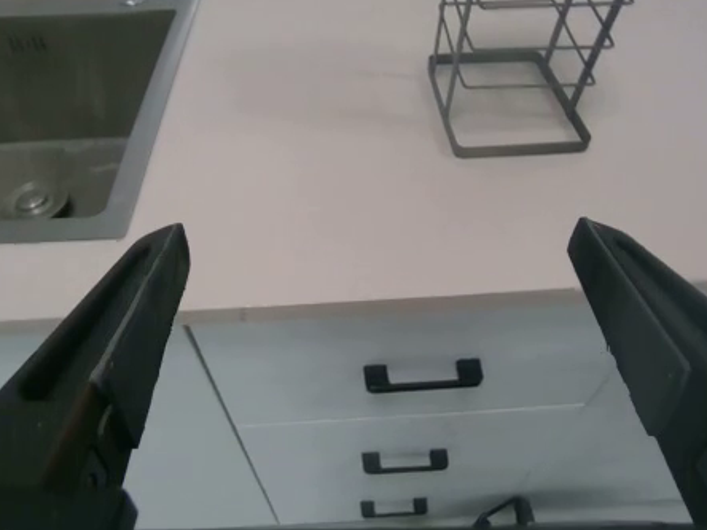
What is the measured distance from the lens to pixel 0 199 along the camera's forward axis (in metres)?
0.679

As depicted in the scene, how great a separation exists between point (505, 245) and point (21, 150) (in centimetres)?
70.2

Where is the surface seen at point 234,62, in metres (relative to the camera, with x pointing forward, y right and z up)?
(0.544, -0.126, 0.215)

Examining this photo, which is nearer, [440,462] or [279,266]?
[279,266]

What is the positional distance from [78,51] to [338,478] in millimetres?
660

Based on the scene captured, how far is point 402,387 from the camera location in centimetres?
46.1

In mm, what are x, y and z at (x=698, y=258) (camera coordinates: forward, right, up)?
(370, 246, 5)

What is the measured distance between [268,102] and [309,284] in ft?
0.746

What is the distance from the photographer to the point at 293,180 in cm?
41.9

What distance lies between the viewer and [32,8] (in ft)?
2.086

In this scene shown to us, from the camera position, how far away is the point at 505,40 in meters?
0.581

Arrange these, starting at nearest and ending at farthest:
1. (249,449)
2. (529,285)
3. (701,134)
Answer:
(529,285), (701,134), (249,449)

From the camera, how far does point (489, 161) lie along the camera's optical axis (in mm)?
436

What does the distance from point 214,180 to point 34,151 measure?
47.2 centimetres

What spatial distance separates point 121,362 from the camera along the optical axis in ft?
0.291

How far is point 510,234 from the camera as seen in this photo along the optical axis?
0.381 m

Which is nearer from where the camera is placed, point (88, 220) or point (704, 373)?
point (704, 373)

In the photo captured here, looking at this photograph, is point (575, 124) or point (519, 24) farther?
point (519, 24)

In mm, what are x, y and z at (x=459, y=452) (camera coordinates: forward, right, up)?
(668, 136, -242)

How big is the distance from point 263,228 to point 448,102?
0.698 feet

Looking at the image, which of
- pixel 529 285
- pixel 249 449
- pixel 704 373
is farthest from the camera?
pixel 249 449

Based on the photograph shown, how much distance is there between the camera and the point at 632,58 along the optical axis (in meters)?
0.558

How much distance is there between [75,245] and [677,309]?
0.382 metres
